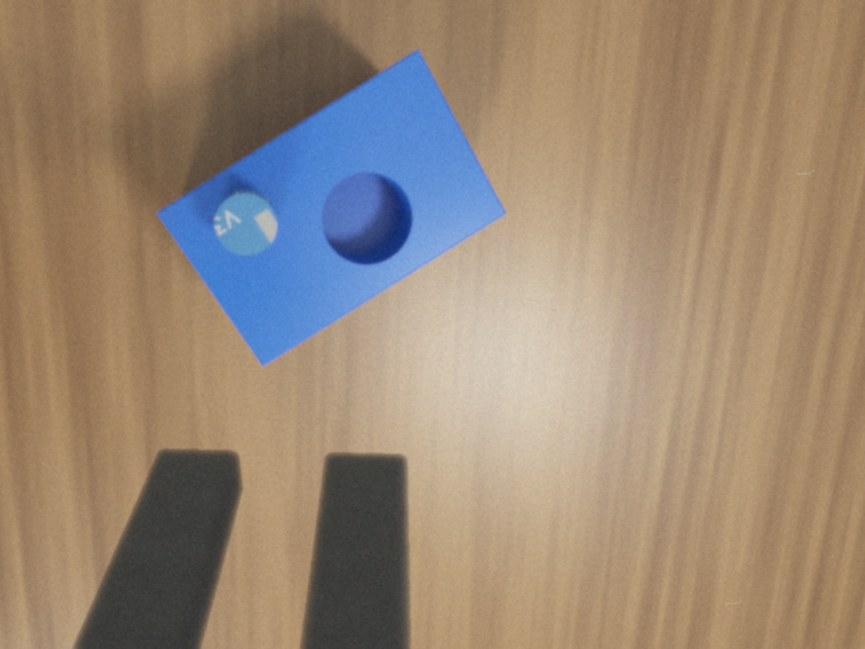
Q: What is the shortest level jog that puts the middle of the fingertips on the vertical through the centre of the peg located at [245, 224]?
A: 26 mm.
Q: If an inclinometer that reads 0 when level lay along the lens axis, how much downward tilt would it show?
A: 71°.
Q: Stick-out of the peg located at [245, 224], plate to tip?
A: 13 mm.
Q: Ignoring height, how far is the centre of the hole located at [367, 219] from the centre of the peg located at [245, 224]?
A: 28 mm.
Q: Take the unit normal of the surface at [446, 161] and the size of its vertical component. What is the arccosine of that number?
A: 0°.
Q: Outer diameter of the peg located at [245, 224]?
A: 13 mm.
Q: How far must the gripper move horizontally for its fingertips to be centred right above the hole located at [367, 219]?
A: 34 mm.
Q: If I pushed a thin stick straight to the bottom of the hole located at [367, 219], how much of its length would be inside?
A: 14 mm.
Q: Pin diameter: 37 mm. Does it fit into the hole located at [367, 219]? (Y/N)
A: N.
